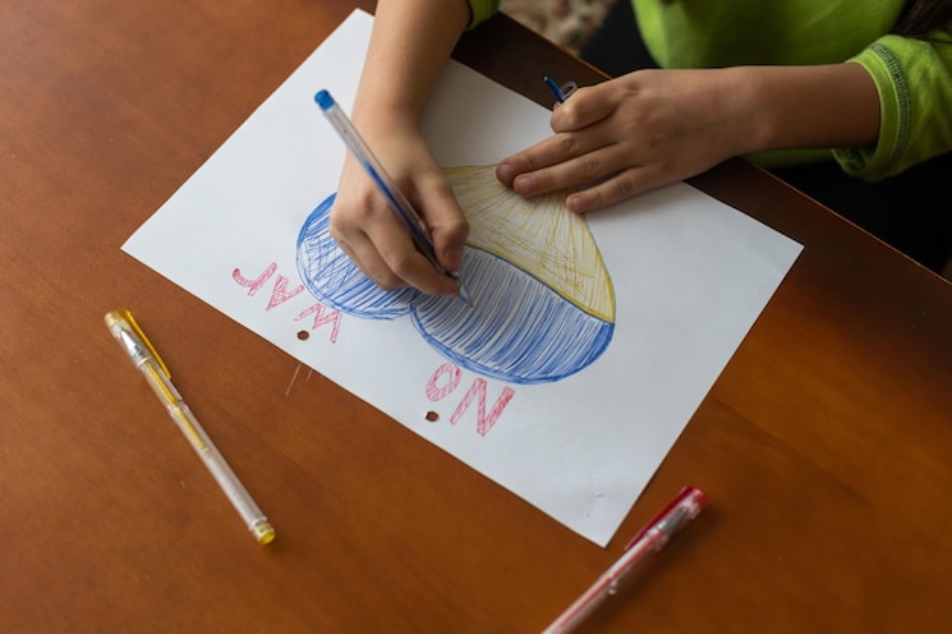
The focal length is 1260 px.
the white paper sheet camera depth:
0.64 metres.
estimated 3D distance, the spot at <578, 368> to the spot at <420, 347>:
0.08 metres.
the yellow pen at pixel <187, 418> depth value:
0.62 metres.
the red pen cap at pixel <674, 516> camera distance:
0.60 metres.
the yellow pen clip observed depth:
0.64 metres.
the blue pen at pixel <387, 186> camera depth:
0.63 metres.
